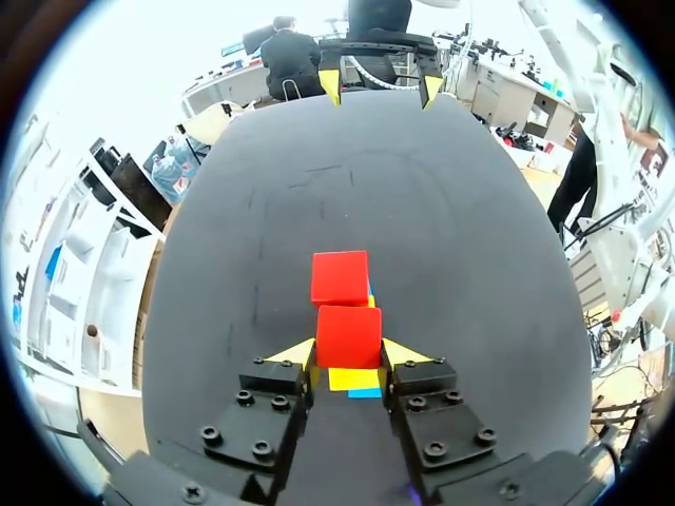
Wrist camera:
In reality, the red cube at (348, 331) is 31 millimeters wide.
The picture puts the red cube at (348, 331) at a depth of 101 millimeters.
